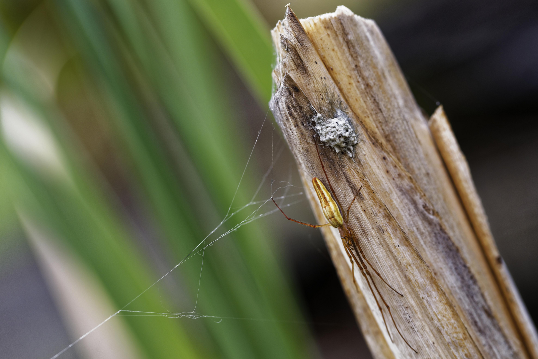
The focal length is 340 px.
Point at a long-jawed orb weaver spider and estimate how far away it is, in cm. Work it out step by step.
Pixel: (348, 240)
Opposite edges: (314, 140), (414, 352)
Apparent span = sqrt((414 - 314)^2 + (352 - 140)^2) = 234 px
True span: about 3.2 cm
Depth = focal length * true span / apparent span = 340 * 3.2 / 234 = 4.6 cm
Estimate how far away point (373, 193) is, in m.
0.044
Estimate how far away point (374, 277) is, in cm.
4.6
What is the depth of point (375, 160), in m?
0.044
